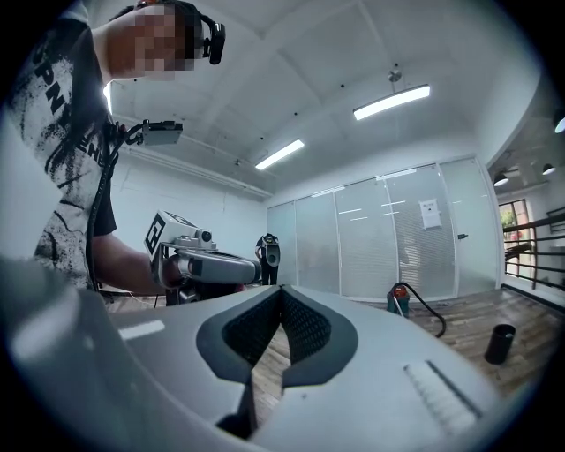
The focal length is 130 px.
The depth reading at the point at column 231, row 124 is 2.37m.
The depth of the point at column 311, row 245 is 2.87m.
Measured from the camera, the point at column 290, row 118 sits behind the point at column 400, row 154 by 0.45m.
